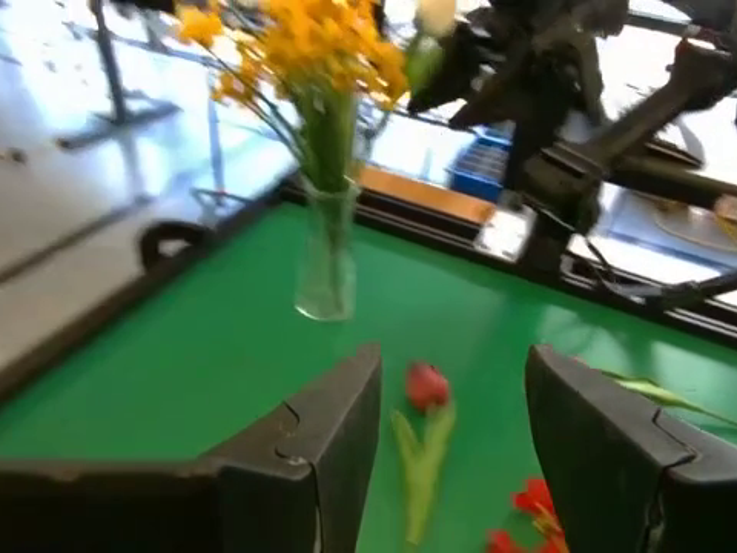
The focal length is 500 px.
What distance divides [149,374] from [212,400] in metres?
0.063

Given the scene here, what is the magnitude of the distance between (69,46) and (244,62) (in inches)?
157.31

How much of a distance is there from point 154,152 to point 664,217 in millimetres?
2709

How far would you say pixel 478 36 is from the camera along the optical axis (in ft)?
1.325

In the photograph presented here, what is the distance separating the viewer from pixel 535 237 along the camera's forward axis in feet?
1.924

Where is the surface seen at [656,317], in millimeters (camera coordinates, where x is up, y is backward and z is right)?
(-48, -554, 338)

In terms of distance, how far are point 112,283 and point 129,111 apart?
147.2cm

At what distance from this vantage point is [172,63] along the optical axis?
3.584 metres

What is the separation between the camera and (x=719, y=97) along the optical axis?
53.6cm

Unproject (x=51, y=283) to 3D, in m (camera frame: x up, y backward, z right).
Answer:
(-0.024, -1.785, -1.079)

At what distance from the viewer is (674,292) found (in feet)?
1.770

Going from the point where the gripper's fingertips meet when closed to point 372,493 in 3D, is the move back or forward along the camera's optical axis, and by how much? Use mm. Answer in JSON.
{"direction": "forward", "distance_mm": 259}

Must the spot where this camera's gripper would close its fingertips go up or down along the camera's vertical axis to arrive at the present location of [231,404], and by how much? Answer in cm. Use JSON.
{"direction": "down", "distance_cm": 8.6}

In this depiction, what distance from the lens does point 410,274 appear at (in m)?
0.590

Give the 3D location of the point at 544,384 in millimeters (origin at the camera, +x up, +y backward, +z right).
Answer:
(-20, -87, 32)

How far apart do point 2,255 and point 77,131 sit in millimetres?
1059

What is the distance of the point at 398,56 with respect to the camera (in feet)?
1.162

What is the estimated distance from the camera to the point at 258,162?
8.609ft

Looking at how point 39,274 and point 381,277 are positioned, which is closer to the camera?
point 381,277

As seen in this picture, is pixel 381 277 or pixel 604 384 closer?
pixel 604 384

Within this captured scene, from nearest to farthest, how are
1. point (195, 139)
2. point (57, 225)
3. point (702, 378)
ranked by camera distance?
point (702, 378) < point (57, 225) < point (195, 139)

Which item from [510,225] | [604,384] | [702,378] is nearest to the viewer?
[604,384]

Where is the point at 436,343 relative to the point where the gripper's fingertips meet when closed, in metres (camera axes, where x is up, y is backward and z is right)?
(-0.047, -0.392, 0.051)

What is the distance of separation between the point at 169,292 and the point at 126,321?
0.171ft

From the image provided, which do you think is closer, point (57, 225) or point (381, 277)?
point (381, 277)

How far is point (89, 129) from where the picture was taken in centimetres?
268.2

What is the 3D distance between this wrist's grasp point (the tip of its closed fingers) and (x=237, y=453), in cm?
5.9
